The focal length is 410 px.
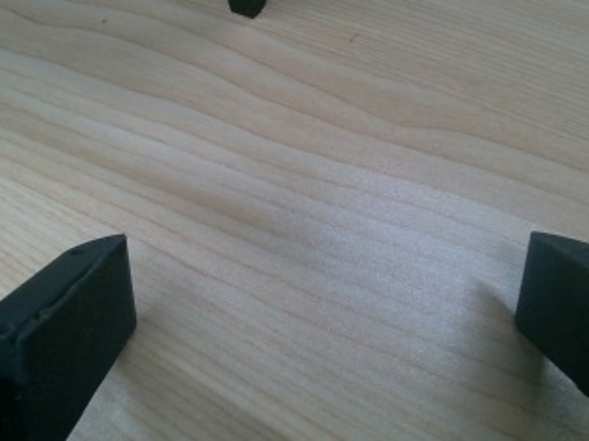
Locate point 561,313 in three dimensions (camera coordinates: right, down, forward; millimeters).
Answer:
(48, 17, 75)

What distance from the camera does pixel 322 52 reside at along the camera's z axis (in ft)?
0.47

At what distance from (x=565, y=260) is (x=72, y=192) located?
0.12 meters

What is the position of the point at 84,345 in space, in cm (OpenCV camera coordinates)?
(-3.5, 2.1, 6.7)

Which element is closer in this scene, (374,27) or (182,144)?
(182,144)

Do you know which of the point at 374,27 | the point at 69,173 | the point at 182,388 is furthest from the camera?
the point at 374,27

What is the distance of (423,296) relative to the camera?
102 mm

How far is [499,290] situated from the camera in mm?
103

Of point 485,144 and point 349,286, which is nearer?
point 349,286

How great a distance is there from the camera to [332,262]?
0.11 meters

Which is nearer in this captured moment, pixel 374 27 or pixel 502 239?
pixel 502 239

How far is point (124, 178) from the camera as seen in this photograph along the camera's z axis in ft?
0.39

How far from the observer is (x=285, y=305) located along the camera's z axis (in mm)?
101

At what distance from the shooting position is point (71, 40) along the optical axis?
0.15 m

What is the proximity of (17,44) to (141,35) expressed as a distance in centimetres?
4.5

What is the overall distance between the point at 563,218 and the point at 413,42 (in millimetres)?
77

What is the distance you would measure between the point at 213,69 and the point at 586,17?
0.14m

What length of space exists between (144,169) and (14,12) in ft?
0.32

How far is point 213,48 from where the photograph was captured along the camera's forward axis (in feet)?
0.47

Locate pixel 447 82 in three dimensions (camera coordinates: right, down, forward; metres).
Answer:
(0.050, -0.045, 0.136)

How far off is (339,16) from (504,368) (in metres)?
0.13

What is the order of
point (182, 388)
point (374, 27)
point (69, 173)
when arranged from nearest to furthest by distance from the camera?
point (182, 388), point (69, 173), point (374, 27)

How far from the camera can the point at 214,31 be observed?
0.486 ft
